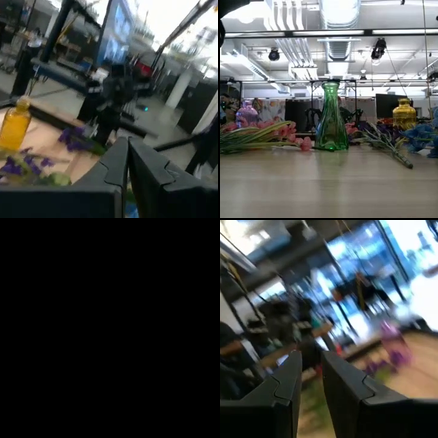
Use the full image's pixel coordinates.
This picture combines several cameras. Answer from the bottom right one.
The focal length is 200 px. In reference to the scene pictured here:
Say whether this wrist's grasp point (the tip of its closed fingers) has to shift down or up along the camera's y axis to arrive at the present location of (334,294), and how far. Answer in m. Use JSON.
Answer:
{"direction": "up", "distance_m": 0.687}

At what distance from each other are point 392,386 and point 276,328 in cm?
32.4

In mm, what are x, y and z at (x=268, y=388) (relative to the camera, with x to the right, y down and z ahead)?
(-20, 20, 63)

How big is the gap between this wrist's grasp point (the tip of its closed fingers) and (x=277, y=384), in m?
0.045

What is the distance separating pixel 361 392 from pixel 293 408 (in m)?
0.023

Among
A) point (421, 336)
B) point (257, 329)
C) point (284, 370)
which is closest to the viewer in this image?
point (284, 370)

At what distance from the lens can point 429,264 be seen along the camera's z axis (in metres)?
3.984

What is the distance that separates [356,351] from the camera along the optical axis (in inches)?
30.83

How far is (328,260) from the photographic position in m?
3.883

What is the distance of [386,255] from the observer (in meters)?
3.948

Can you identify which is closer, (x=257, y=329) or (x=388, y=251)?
(x=257, y=329)

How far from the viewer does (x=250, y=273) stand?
3.717 m

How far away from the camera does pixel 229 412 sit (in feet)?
0.106

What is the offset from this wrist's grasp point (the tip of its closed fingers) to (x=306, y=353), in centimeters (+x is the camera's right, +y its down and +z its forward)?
(-8.1, 7.6, 64.0)

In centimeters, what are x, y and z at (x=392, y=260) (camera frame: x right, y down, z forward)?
(118.7, -131.7, 396.9)

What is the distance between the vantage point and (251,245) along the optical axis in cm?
359.4

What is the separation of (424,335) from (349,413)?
658mm

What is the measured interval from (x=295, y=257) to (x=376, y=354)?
3.550m

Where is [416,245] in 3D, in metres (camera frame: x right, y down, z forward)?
(1.606, -1.567, 3.927)

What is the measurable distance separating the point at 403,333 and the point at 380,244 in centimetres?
361.3

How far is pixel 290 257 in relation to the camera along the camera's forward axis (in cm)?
380.5

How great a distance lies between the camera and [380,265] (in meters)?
3.960

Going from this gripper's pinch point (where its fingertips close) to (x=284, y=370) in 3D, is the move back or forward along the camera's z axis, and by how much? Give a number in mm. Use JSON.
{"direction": "back", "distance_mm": 31}

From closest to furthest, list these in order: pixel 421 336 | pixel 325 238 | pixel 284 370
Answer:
pixel 284 370
pixel 421 336
pixel 325 238

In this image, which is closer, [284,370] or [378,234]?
[284,370]

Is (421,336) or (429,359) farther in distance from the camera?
(421,336)

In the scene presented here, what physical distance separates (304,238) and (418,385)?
3883 millimetres
